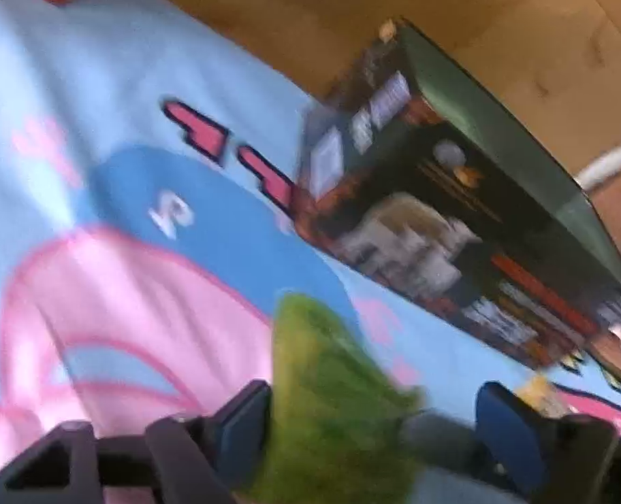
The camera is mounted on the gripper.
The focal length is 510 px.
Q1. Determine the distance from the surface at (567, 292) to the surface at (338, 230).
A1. About 12.8 cm.

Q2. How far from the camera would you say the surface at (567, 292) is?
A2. Depth: 24.2 cm.

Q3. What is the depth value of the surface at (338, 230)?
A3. Close to 21.9 cm.

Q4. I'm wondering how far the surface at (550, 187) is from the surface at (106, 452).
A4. Around 30.2 cm, point to point.

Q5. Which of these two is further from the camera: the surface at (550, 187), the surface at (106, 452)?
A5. My answer is the surface at (550, 187).

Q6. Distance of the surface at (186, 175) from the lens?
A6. That's 20.0 cm.

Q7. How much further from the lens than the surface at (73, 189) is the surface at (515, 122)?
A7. The surface at (515, 122) is farther by 14.6 cm.

